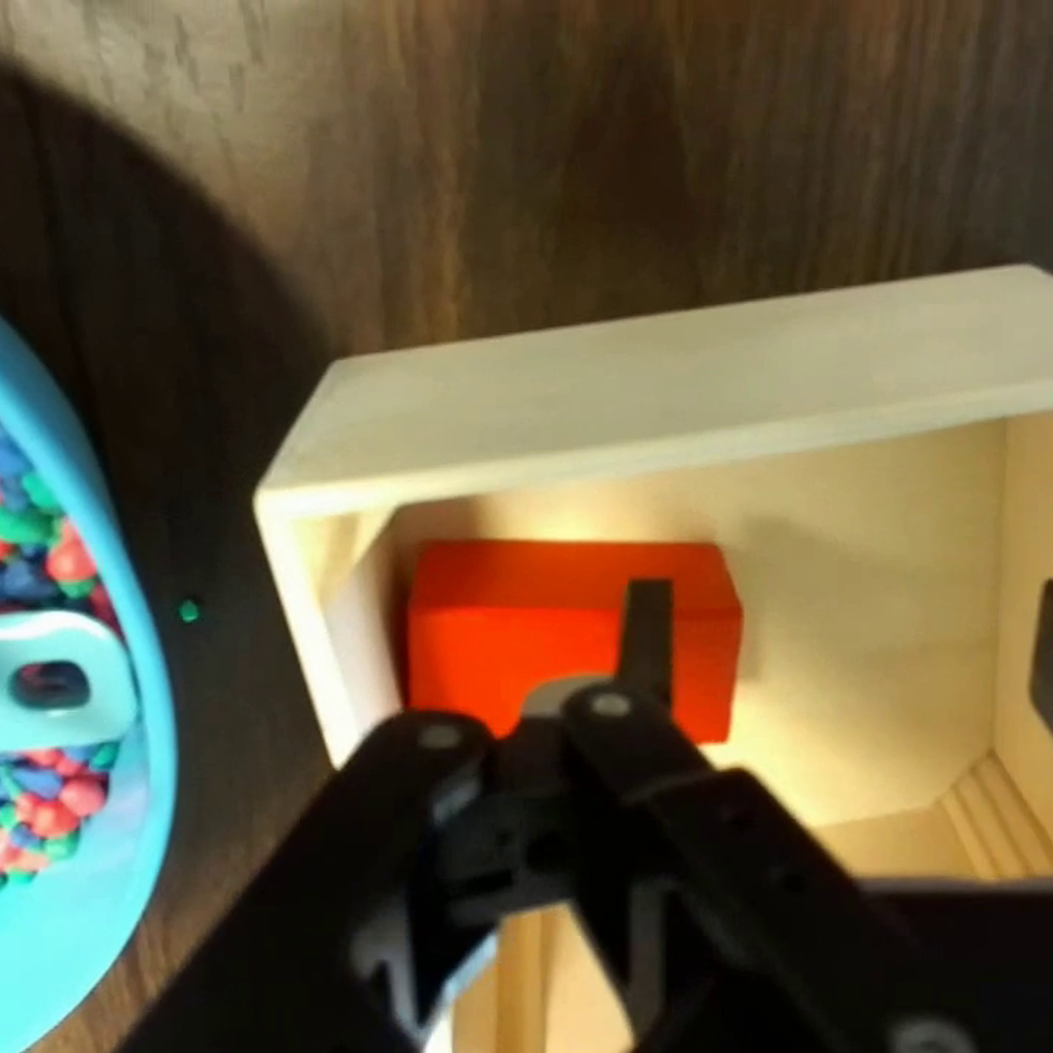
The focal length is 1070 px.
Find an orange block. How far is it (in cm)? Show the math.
Location: (536, 628)
Edge pixels: (404, 630), (739, 644)
Size in the image = sqrt((739 - 404)^2 + (644 - 630)^2) = 335 px
Real size: about 5.9 cm
Distance = focal length * real size / size in the image = 1070 * 5.9 / 335 = 18.8 cm
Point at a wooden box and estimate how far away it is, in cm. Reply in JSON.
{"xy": [724, 386], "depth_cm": 15.1}
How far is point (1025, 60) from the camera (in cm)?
18.5
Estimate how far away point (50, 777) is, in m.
0.174
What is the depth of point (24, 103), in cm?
17.2
